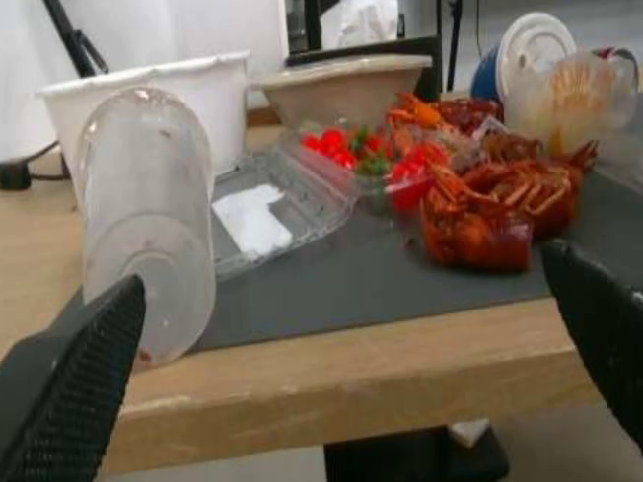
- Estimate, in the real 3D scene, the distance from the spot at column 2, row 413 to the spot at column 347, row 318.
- 17.5 cm.
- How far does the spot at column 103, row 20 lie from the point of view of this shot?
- 76.5 cm.
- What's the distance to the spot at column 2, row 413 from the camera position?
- 7.0 cm.
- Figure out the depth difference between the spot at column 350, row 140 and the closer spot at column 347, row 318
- 18.6 cm.
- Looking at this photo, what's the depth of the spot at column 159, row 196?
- 21.0 cm.
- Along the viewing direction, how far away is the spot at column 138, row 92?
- 29.8 cm.
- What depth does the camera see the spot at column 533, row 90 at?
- 39.8 cm.
